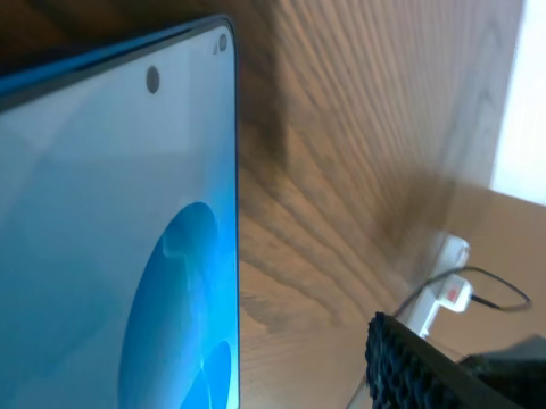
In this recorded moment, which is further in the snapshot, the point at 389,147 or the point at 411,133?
the point at 411,133

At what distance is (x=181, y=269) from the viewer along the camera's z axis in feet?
0.295

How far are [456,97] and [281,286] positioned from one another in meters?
0.224

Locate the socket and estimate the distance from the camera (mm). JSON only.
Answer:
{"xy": [454, 289], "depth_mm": 558}

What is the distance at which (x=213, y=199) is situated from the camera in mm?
96

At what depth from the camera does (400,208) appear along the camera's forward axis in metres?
0.279

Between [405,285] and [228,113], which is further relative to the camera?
[405,285]

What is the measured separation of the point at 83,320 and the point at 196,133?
0.044 meters

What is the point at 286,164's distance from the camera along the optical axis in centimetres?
12.6

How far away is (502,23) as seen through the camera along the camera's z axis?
32.7 cm

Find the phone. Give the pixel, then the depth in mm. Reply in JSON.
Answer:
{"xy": [60, 250], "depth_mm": 58}

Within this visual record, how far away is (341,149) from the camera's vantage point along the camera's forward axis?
0.515ft

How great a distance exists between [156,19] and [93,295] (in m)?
0.053

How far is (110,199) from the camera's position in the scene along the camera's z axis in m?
0.065

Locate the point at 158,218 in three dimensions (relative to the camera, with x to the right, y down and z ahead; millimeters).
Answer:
(-24, 3, 78)

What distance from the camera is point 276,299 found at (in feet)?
0.527

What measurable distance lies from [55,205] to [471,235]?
107.7 cm

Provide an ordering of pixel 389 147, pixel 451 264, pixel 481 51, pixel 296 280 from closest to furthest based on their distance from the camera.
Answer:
pixel 296 280 → pixel 389 147 → pixel 481 51 → pixel 451 264

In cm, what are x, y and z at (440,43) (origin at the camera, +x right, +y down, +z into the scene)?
(9.4, -9.1, 21.1)
